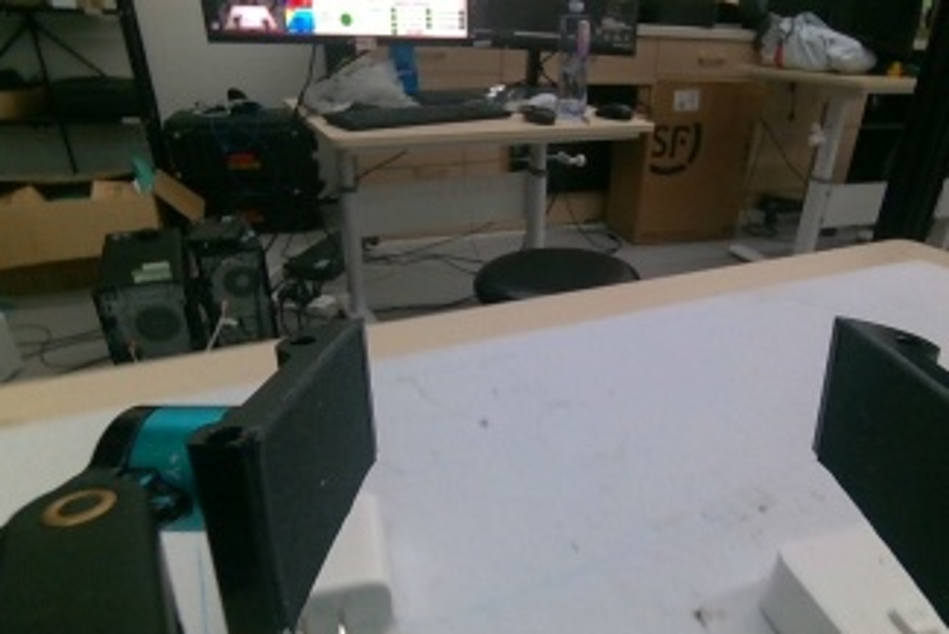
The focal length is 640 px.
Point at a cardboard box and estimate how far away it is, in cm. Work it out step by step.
Position in the image: (678, 167)
Opposite edges: (674, 240), (693, 83)
Apparent size = sqrt((693 - 674)^2 + (240 - 83)^2) = 158 px
True size ≈ 63.9 cm
Depth = focal length * true size / apparent size = 640 * 63.9 / 158 = 258.8 cm
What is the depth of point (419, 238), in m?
2.606
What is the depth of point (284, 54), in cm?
260.4
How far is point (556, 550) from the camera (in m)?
0.271
